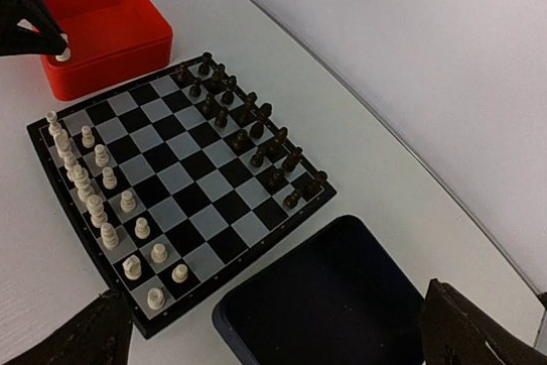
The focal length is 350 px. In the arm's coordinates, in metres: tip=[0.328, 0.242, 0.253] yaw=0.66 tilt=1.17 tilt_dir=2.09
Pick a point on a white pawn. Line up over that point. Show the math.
White pawn: at (109, 234)
Where the gripper would land: (194, 353)
Error right in the picture ~ -0.091 m
Error up in the picture ~ 0.093 m
Picture right, in the arm's axes = (cos(yaw), sin(yaw)) = (cos(0.66), sin(0.66)) = (0.790, 0.613)
Picture up, in the arm's axes = (-sin(yaw), cos(yaw)) = (-0.613, 0.790)
Move = error right * picture right + error up * picture up = -0.091 * (0.790, 0.613) + 0.093 * (-0.613, 0.790) = (-0.129, 0.018) m
Target = tip + move = (0.328, 0.242) + (-0.129, 0.018) = (0.199, 0.260) m
Distance to move = sqrt((-0.129)**2 + 0.018**2) = 0.130 m
Lined up already (within 0.02 m)? 0.130 >= 0.02, so no
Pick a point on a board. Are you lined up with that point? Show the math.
Board: at (210, 206)
Where the gripper would land: (194, 353)
Error right in the picture ~ 0.003 m
Error up in the picture ~ 0.157 m
Picture right, in the arm's axes = (cos(yaw), sin(yaw)) = (cos(0.66), sin(0.66)) = (0.790, 0.613)
Picture up, in the arm's axes = (-sin(yaw), cos(yaw)) = (-0.613, 0.790)
Move = error right * picture right + error up * picture up = 0.003 * (0.790, 0.613) + 0.157 * (-0.613, 0.790) = (-0.094, 0.126) m
Target = tip + move = (0.328, 0.242) + (-0.094, 0.126) = (0.234, 0.368) m
Distance to move = sqrt((-0.094)**2 + 0.126**2) = 0.157 m
Lined up (within 0.02 m)? 0.157 >= 0.02, so no
